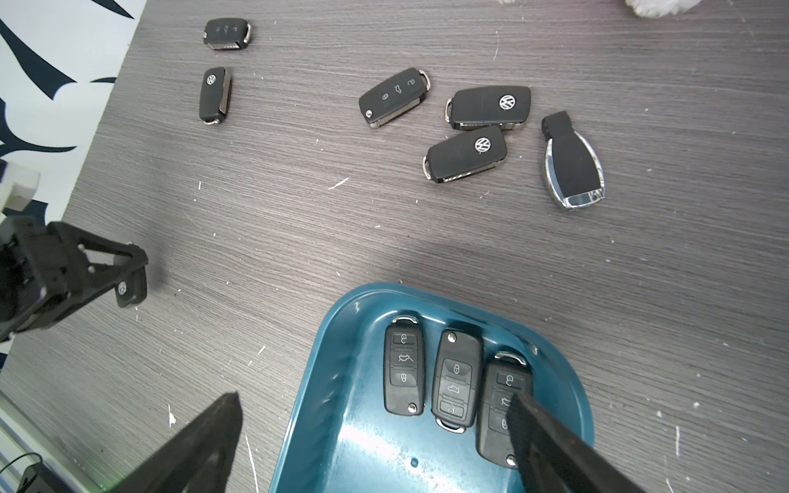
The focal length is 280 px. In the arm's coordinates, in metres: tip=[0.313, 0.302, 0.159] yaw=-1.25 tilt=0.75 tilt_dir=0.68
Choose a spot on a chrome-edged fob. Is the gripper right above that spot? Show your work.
Chrome-edged fob: at (572, 162)
Spot straight below the gripper: (435, 358)
Offset right in the image: about 0.108 m
Offset up in the image: about 0.135 m
Image right, in the arm's axes = (cos(yaw), sin(yaw)) = (cos(-1.25), sin(-1.25)) = (0.315, -0.949)
Image up, in the arm's axes = (-sin(yaw), cos(yaw)) = (0.949, 0.315)
Move = offset right * image right + offset up * image up = 0.108 * (0.315, -0.949) + 0.135 * (0.949, 0.315) = (0.162, -0.060) m
New position = tip + move = (0.313, 0.302) + (0.162, -0.060) = (0.475, 0.242) m
Length of the move = sqrt(0.162^2 + (-0.060)^2) = 0.173 m
Lined up (within 0.02 m)? 0.173 >= 0.02, so no
